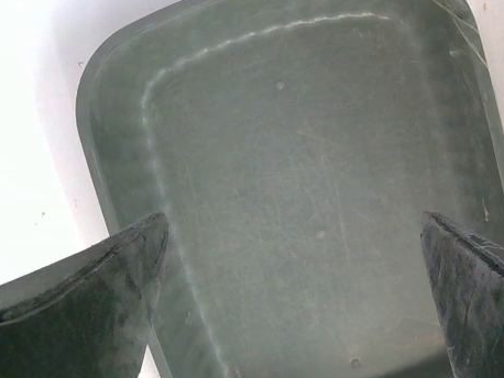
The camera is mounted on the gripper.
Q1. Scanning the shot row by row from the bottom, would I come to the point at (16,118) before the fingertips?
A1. No

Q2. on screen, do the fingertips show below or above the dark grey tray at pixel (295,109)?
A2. Below

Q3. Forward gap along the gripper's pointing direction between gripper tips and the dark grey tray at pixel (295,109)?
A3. About 0.160 meters

